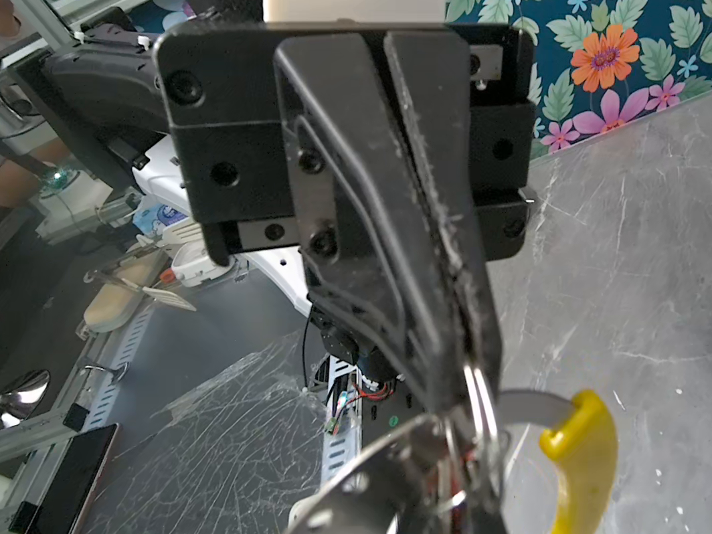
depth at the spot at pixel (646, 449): 0.348 m.
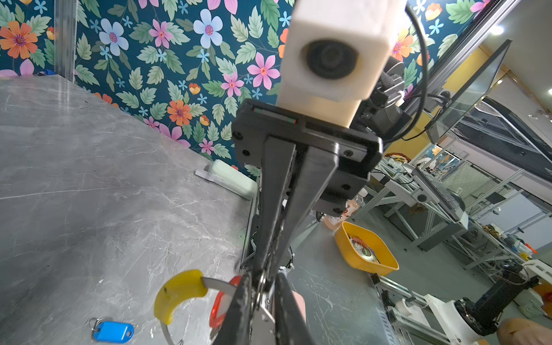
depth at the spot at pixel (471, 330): 0.643 m.
